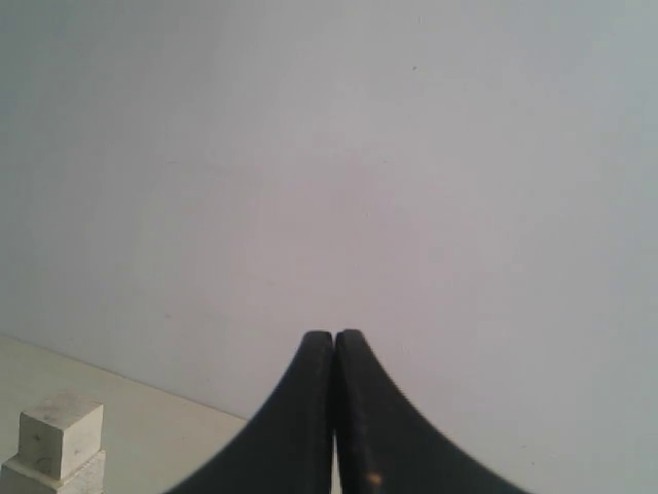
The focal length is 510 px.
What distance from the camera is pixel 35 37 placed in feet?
2.560

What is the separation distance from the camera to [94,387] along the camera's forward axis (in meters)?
0.791

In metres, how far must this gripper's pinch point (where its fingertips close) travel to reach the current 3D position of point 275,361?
0.642

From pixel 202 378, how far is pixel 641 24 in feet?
2.384

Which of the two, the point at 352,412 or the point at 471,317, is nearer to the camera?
the point at 352,412

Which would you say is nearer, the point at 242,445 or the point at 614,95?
the point at 242,445

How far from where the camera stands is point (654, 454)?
59.0 centimetres

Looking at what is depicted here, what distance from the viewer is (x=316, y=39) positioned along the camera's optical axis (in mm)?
638

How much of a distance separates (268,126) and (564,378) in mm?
484

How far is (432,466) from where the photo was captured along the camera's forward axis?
66 mm

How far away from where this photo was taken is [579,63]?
1.800 ft

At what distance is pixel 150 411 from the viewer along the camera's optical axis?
2.477 ft

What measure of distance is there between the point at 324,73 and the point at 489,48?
199 mm

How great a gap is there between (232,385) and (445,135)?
47.8cm

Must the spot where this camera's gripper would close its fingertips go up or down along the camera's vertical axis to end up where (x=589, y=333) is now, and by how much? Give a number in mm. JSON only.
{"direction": "down", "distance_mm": 89}

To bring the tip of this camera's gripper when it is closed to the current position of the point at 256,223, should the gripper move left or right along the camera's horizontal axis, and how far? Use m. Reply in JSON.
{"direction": "left", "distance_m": 0.101}

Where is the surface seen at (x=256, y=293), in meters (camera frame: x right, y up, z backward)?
(-0.102, -0.095, -0.728)

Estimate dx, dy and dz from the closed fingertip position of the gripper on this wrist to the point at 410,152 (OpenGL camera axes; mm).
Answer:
(101, 126, -503)

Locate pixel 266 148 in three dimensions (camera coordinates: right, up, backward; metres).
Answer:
(-0.082, 0.107, -0.685)

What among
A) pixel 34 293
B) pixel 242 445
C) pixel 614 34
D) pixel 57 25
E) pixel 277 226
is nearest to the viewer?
pixel 242 445

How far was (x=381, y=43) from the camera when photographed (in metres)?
0.613

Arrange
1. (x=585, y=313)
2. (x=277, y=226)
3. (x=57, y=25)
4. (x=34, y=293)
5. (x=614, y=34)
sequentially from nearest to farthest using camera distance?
(x=614, y=34), (x=585, y=313), (x=277, y=226), (x=57, y=25), (x=34, y=293)

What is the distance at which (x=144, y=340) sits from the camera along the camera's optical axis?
2.658 feet

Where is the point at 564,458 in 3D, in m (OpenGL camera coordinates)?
(0.290, -0.281, -0.624)

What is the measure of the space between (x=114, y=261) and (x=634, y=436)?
0.749 meters

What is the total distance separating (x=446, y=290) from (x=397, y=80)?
0.266 metres

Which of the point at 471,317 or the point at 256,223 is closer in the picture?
the point at 471,317
